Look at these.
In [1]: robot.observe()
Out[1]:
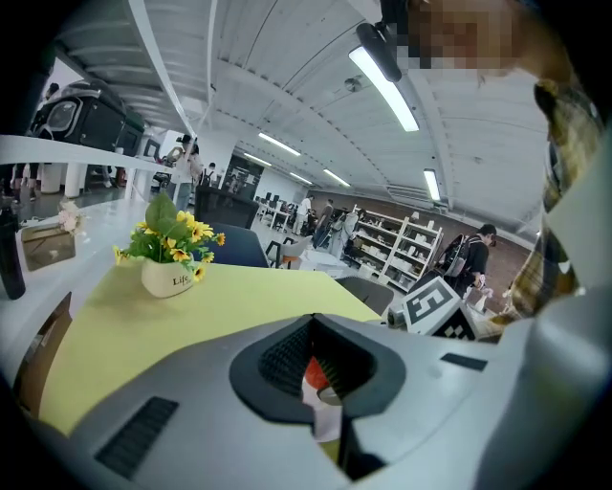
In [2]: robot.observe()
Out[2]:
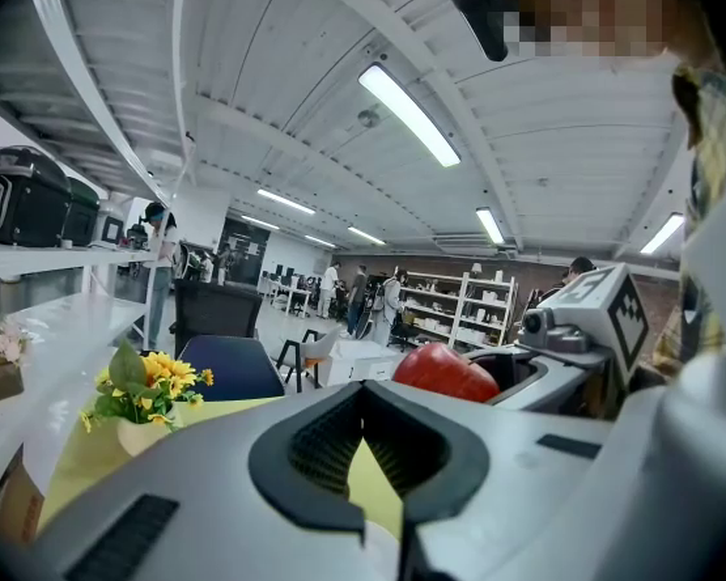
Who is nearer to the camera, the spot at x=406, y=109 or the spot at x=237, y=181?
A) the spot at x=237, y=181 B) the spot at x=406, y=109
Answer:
B) the spot at x=406, y=109
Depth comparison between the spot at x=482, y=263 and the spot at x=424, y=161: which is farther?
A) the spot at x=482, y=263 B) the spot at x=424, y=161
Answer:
A) the spot at x=482, y=263
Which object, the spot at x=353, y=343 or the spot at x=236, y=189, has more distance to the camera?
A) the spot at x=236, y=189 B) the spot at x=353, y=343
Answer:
A) the spot at x=236, y=189
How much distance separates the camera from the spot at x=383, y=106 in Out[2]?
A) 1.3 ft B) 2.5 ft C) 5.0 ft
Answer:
C) 5.0 ft
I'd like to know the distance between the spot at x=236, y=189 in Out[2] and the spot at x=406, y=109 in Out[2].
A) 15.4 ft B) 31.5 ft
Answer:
A) 15.4 ft
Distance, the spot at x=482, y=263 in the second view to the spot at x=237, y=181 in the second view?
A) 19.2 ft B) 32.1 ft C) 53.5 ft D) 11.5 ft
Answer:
A) 19.2 ft
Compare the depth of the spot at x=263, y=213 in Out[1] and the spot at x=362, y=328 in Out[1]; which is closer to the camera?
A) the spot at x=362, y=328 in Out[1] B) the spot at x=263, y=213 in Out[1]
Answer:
A) the spot at x=362, y=328 in Out[1]
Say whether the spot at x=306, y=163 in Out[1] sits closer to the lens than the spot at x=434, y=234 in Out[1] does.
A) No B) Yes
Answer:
A) No
